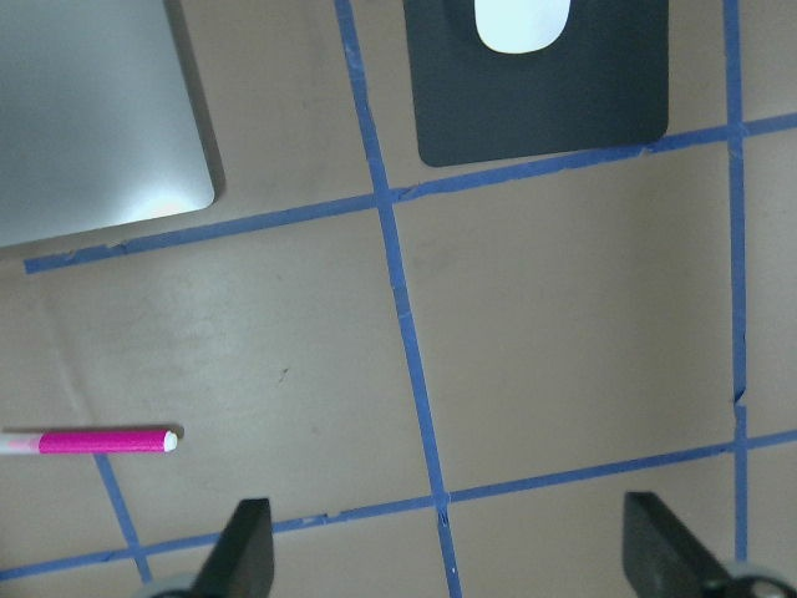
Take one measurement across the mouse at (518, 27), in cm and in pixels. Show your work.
Physical size ~ 5.3 cm
Edges: (476, 27), (563, 27)
Size in pixels = 563 - 476 = 87 px
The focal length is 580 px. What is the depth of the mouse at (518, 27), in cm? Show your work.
Distance from the camera = focal length * physical size / size in pixels = 580 * 5.3 / 87 = 35.3 cm
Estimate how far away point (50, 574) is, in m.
0.468
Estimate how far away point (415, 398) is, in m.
0.432
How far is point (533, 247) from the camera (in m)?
0.402
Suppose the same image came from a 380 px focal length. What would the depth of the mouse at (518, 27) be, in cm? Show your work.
Distance from the camera = focal length * physical size / size in pixels = 380 * 5.3 / 87 = 23.1 cm
